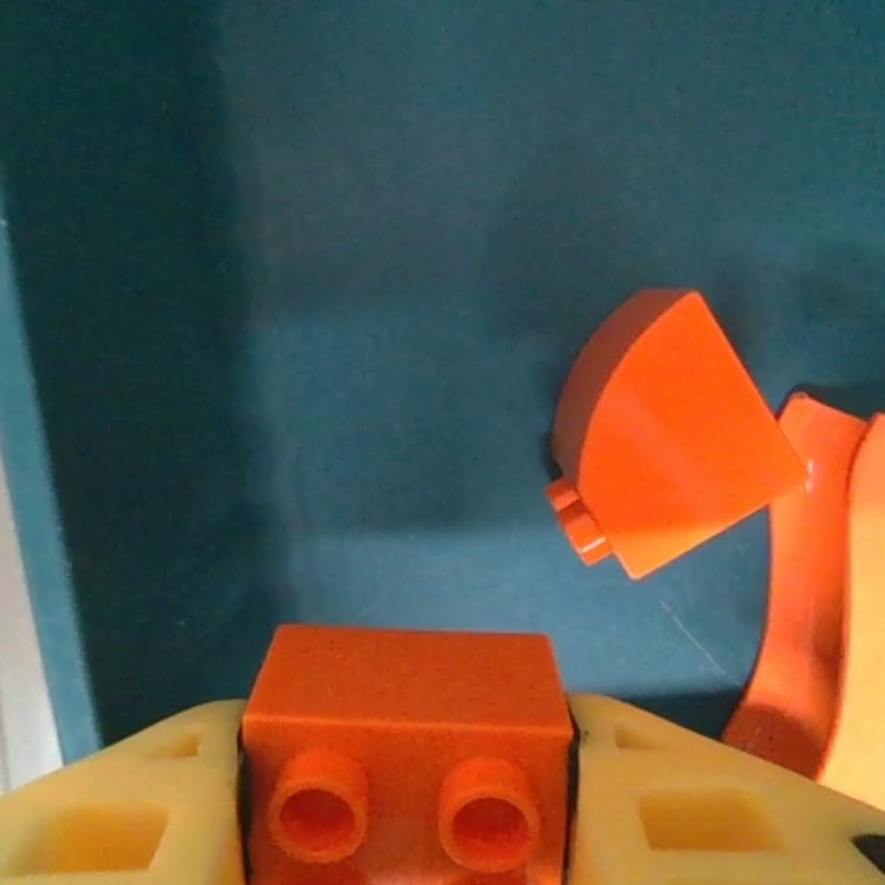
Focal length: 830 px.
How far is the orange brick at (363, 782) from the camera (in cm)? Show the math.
Actual size ≈ 2.9 cm
Edge pixels: (244, 782), (572, 782)
Apparent size = 572 - 244 = 328 px
Distance from the camera = focal length × actual size / apparent size = 830 × 2.9 / 328 = 7.3 cm
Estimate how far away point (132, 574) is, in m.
0.108
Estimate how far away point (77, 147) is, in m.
0.103
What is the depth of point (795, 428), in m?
0.139
